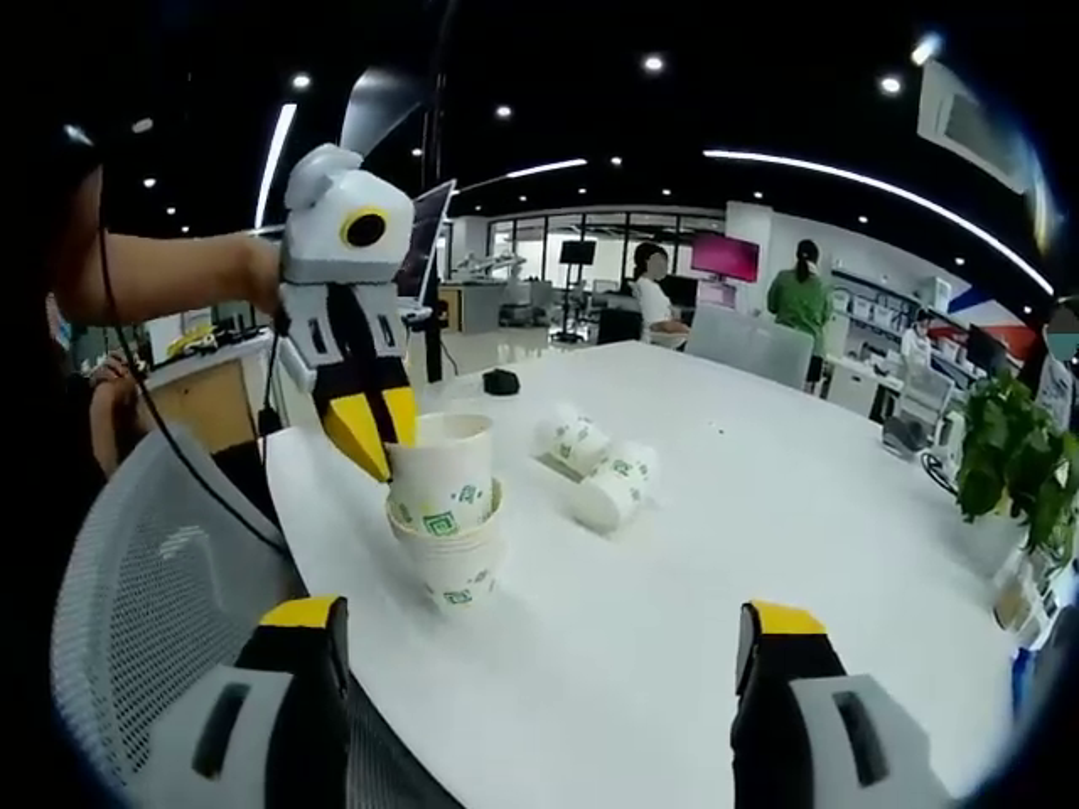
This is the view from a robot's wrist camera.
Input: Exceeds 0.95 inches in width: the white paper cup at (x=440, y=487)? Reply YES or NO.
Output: YES.
